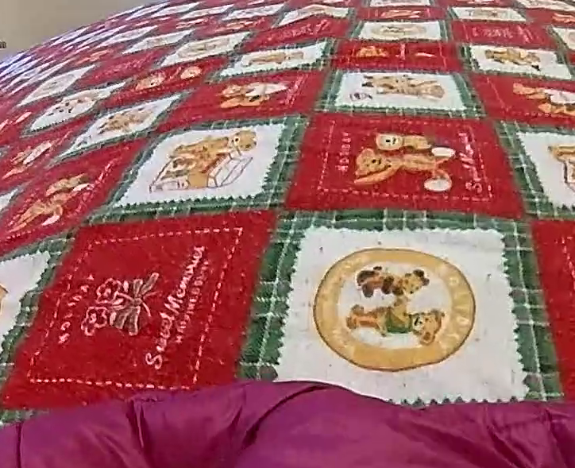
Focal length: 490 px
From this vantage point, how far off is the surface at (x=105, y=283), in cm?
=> 18.7 centimetres
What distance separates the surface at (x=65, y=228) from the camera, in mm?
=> 229 millimetres
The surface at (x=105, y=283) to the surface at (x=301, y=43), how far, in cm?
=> 32.0 centimetres
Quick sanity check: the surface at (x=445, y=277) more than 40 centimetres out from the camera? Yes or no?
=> no
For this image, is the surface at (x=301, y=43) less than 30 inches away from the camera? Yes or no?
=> yes
